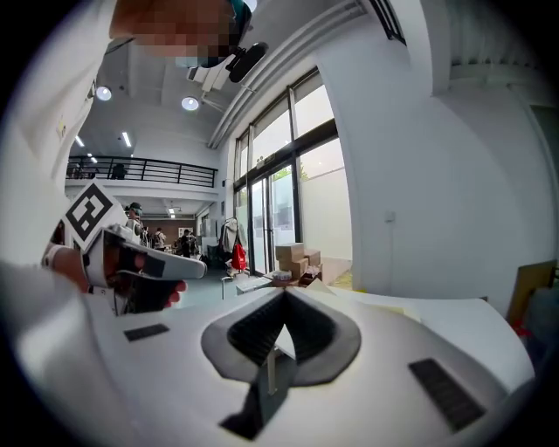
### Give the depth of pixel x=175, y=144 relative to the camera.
About 3.81 m.

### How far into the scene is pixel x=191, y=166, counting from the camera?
About 4.29 m from the camera.

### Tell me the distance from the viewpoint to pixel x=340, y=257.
The camera is 1.69 m from pixel x=340, y=257.

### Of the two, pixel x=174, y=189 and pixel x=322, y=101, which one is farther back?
Pixel x=174, y=189, by depth.

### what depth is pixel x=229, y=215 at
That's 4.03 m.

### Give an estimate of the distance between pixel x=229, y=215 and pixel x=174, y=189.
Around 2.35 m.

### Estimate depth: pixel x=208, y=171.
Pixel x=208, y=171 sits about 4.79 m away.

